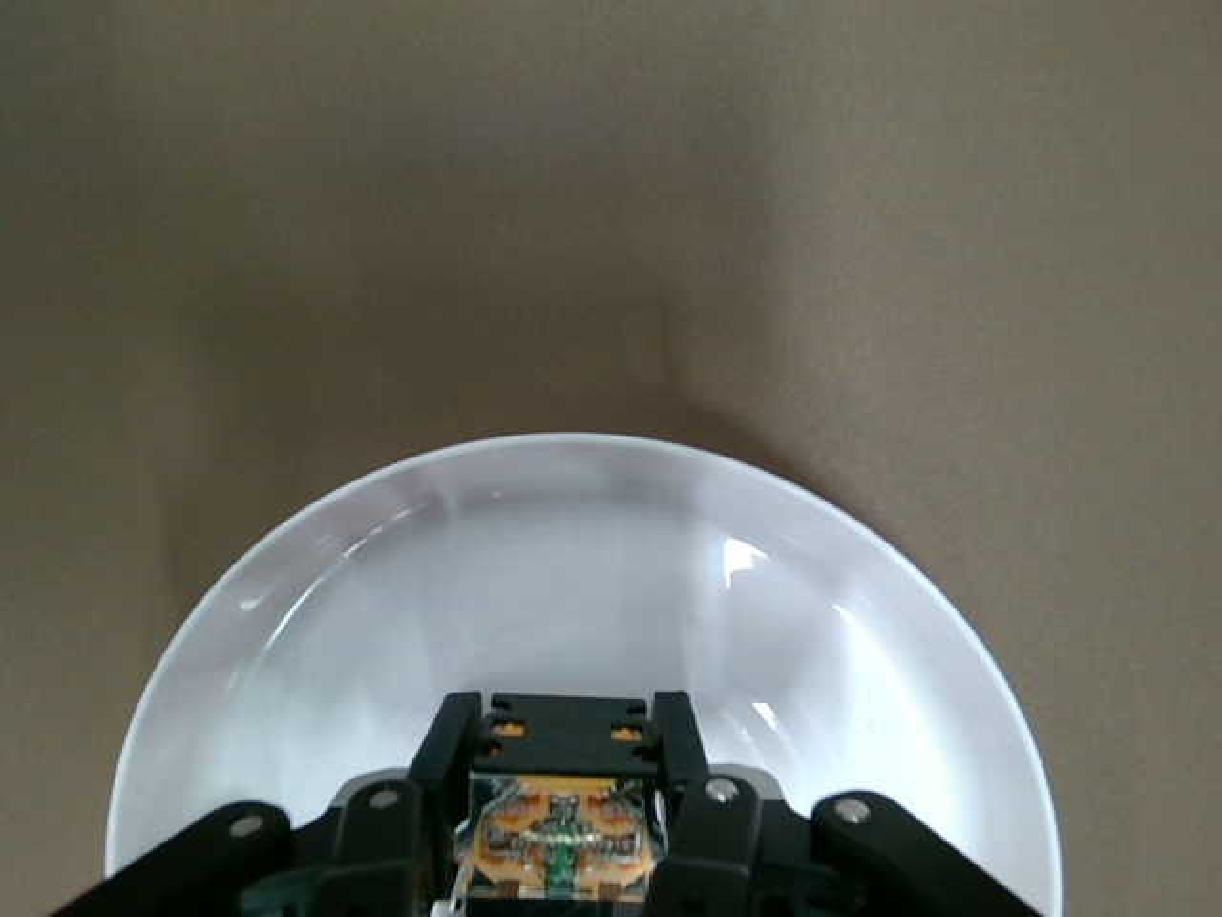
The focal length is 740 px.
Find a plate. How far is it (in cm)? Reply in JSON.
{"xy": [548, 562], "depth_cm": 14.8}
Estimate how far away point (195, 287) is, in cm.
15.0
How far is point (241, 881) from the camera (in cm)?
10.0
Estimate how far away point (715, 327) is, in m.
0.15
